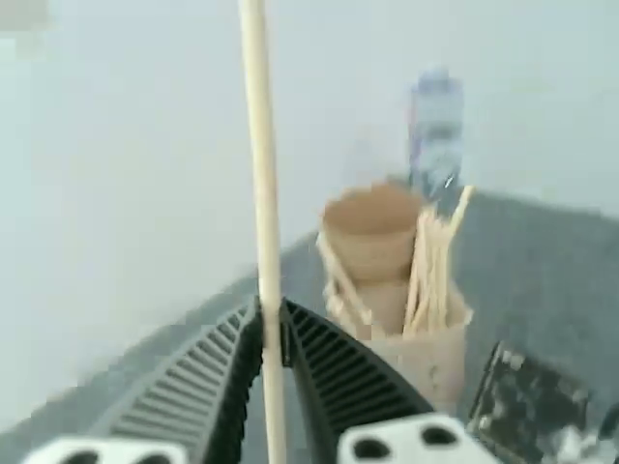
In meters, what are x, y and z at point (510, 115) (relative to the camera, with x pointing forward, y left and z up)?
(0.623, -0.296, 0.155)

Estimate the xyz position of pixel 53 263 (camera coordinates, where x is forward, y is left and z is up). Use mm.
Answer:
(450, 251, -39)

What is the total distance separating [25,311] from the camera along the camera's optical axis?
45.1 cm

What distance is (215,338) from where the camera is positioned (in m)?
0.10

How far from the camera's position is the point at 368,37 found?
1.968ft

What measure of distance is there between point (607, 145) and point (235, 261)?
19.95 inches

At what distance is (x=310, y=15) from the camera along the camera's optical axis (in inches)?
20.70

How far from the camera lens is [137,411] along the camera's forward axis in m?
0.08

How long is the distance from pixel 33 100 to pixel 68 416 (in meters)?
0.27

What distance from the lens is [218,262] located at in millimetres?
590

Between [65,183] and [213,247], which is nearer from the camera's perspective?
[65,183]

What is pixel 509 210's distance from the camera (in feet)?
1.89

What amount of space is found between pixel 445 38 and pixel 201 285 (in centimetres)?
48.6

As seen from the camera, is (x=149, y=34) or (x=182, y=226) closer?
(x=149, y=34)

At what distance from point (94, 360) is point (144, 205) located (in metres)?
0.18

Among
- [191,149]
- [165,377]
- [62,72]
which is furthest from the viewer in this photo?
[191,149]

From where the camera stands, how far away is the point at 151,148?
1.537ft

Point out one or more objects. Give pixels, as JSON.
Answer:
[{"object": "basket", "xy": [426, 359]}, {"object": "single chopstick", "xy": [256, 145]}, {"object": "blurred bottle", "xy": [435, 127]}]
